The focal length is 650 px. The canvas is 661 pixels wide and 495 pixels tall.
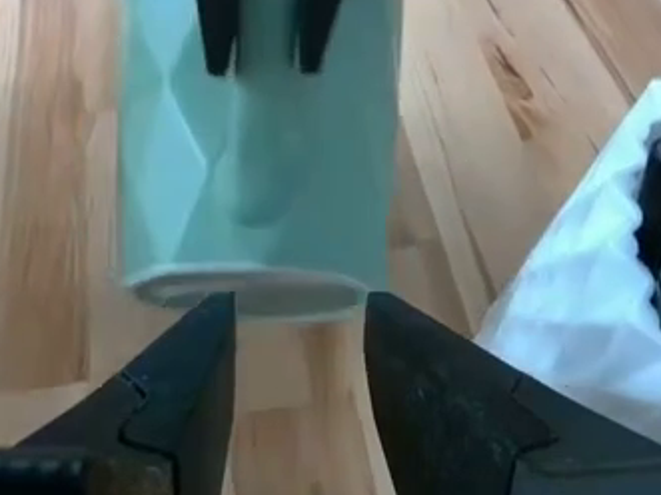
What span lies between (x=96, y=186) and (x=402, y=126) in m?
0.13

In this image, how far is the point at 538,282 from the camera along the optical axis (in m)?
0.15

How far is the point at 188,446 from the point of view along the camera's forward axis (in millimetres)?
64

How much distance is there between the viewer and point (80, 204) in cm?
25.0

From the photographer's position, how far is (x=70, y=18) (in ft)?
0.97

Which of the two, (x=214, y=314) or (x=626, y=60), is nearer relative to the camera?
(x=214, y=314)

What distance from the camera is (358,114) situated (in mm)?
150

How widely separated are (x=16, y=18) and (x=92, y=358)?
0.593 feet

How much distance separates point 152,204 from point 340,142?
0.05 metres

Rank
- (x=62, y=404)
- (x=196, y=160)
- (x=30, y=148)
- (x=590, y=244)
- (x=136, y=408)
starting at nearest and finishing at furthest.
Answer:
1. (x=136, y=408)
2. (x=590, y=244)
3. (x=196, y=160)
4. (x=62, y=404)
5. (x=30, y=148)

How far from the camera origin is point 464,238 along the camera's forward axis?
25.0cm

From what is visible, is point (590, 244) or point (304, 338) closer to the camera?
point (590, 244)

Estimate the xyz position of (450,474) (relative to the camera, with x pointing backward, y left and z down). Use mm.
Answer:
(-76, -13, 25)

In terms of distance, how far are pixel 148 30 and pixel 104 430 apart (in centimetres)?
11.4

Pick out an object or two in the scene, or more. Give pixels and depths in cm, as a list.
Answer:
- green mug (256, 124): 13.3 cm

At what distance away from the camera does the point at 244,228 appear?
5.59 inches

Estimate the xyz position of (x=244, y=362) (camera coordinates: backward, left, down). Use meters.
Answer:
(-0.225, 0.030, 0.040)

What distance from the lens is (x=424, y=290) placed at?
0.24 m
